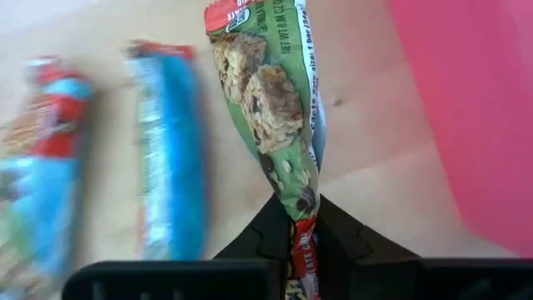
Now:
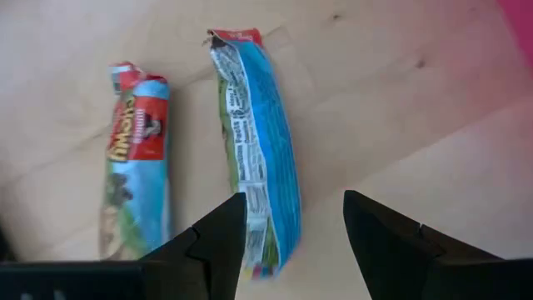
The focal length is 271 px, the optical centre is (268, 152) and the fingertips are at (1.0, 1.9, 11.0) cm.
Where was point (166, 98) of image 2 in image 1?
[85, 99]
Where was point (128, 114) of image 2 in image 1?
[38, 109]
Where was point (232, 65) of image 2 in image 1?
[154, 77]
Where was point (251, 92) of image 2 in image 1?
[166, 106]
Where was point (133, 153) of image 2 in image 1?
[35, 150]
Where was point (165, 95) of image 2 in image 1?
[84, 95]
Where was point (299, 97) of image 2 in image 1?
[221, 118]
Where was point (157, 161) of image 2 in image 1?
[64, 160]
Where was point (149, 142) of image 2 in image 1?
[55, 141]
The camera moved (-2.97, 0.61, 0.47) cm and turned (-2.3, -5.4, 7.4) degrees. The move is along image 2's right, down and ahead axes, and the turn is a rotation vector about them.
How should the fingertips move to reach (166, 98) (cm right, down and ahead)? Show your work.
Match in image 1: (85, 99)
Lens distortion: small
With the camera's turn undone = (85, 99) rotated by (2.3, 5.4, -7.4) degrees = (113, 112)
Parallax in x = 113 - 166 = -53 px
Pixels from centre = 113 - 268 = -155 px
Depth = (focal length * move right - pixels from centre * move ahead) / parallax = (271 * (-2.97) - (-155) * 0.47) / (-53) = (-804.87 - (-72.85)) / (-53) = -732.02 / (-53) = 13.8 cm
Right of the camera = (x - centre x) * depth / focal length = (166 - 268) * 13.8 / 271 = -5.2 cm
Down from the camera = (y - centre y) * depth / focal length = (98 - 152) * 13.8 / 271 = -2.7 cm
Offset = (right, down, depth) - fingertips = (-5.2, -2.7, 13.8) - (1.0, 1.9, 11.0) = (-6.2, -4.6, 2.8) cm
Between the fingers? no
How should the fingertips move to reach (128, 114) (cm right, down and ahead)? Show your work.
Match in image 1: (38, 109)
Lens distortion: small
With the camera's turn undone = (38, 109) rotated by (2.3, 5.4, -7.4) degrees = (74, 128)
Parallax in x = 74 - 128 = -54 px
Pixels from centre = 74 - 268 = -194 px
Depth = (focal length * move right - pixels from centre * move ahead) / parallax = (271 * (-2.97) - (-194) * 0.47) / (-54) = (-804.87 - (-91.18)) / (-54) = -713.69 / (-54) = 13.2 cm
Right of the camera = (x - centre x) * depth / focal length = (128 - 268) * 13.2 / 271 = -6.8 cm
Down from the camera = (y - centre y) * depth / focal length = (114 - 152) * 13.2 / 271 = -1.9 cm
Offset = (right, down, depth) - fingertips = (-6.8, -1.9, 13.2) - (1.0, 1.9, 11.0) = (-7.8, -3.8, 2.2) cm
Between the fingers? no
